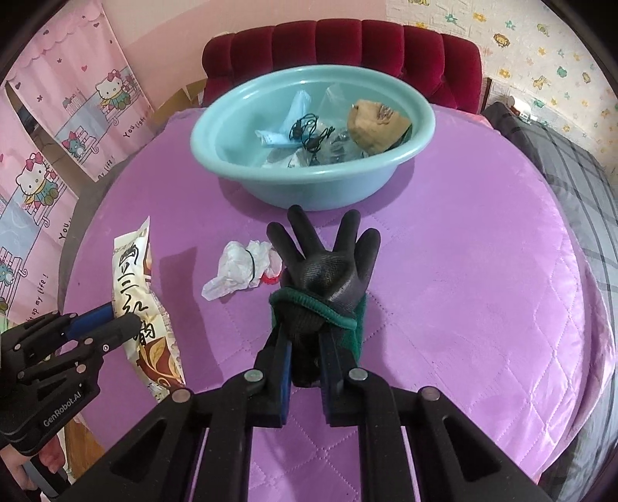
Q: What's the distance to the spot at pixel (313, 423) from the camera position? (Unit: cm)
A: I'd estimate 17.1 centimeters.
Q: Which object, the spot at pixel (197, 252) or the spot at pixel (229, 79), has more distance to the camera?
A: I'd go with the spot at pixel (229, 79).
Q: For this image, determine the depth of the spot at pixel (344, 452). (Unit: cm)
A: Somewhere near 15.5 centimeters.
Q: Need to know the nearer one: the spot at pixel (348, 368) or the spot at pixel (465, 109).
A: The spot at pixel (348, 368), I think.
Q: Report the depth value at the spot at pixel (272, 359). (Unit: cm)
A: The depth is 9.0 centimeters.
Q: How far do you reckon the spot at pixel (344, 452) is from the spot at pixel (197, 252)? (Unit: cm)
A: Close to 25.7 centimeters.
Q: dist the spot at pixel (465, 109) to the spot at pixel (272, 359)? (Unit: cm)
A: Somewhere around 117.7 centimeters.
